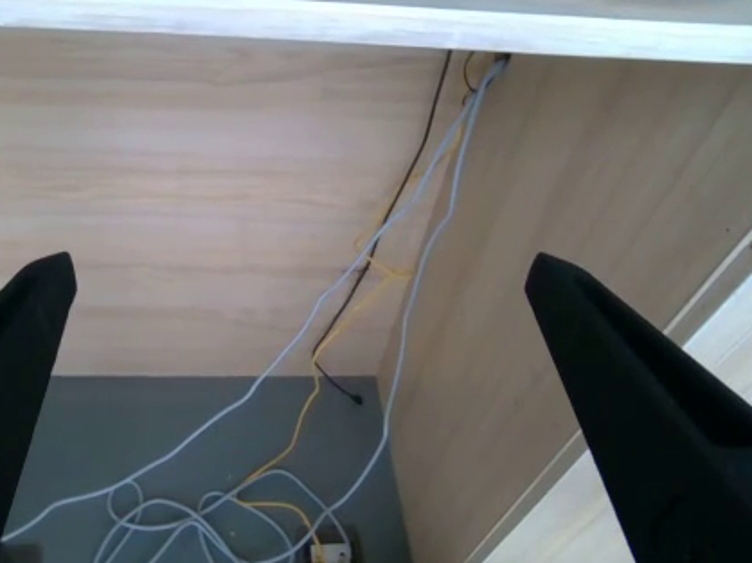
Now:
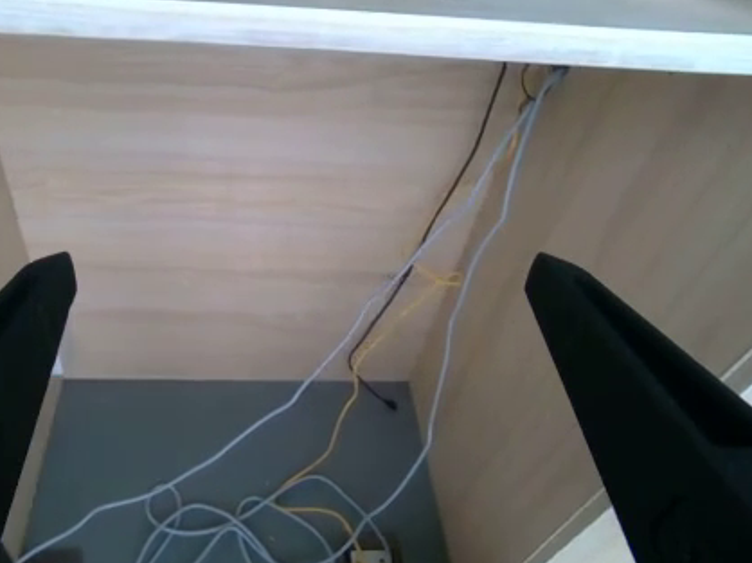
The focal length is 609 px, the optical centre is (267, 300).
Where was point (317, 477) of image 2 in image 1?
[279, 471]
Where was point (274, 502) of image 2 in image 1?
[235, 497]
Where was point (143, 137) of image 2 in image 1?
[92, 132]
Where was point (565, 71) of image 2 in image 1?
[507, 60]
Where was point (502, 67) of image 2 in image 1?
[446, 58]
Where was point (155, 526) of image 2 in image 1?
[115, 521]
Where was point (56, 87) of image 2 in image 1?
[2, 82]
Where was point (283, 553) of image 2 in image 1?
[242, 547]
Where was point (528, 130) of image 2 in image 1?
[471, 121]
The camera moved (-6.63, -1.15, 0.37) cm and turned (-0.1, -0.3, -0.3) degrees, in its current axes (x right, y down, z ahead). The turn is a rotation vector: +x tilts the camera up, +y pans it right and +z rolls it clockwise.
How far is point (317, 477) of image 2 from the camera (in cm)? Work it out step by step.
In image 1: (279, 471)
Lens distortion: small
With the camera's turn undone = (279, 471) rotated by (0.1, 0.3, 0.3) degrees = (281, 470)
Parallax in x = 281 - 317 = -36 px
Pixels from centre = 281 - 267 = 14 px
Depth = (focal length × move right - pixels from centre × move ahead) / parallax = (609 × (-6.63) - 14 × 0.37) / (-36) = (-4037.67 - 5.18) / (-36) = -4042.85 / (-36) = 112.3 cm
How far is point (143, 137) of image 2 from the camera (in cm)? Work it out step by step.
In image 1: (92, 132)
Lens distortion: small
With the camera's turn undone = (92, 132) rotated by (0.1, 0.3, 0.3) degrees = (96, 130)
Parallax in x = 96 - 143 = -47 px
Pixels from centre = 96 - 267 = -171 px
Depth = (focal length × move right - pixels from centre × move ahead) / parallax = (609 × (-6.63) - (-171) × 0.37) / (-47) = (-4037.67 - (-63.27)) / (-47) = -3974.4 / (-47) = 84.6 cm
